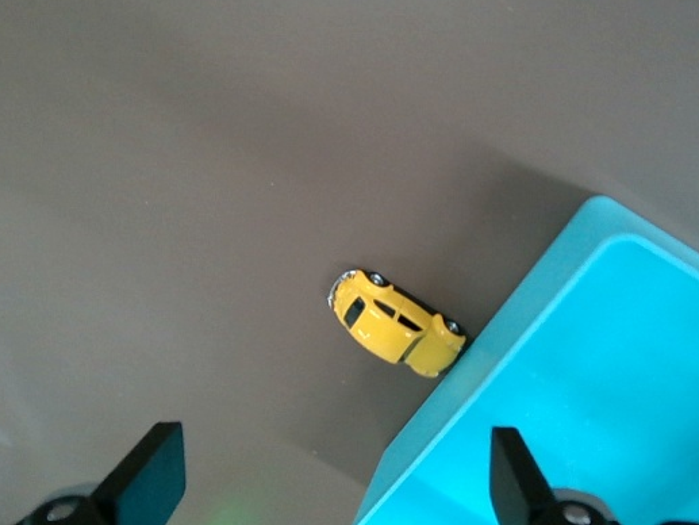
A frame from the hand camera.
Q1. What distance separates the spot at pixel (106,389) from the camera?
A1. About 0.553 metres

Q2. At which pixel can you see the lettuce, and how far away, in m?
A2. I'd need a view that shows the lettuce, and this one doesn't.

Q3. Locate the car and estimate the distance from the camera (m).
A3. (398,322), 0.383 metres

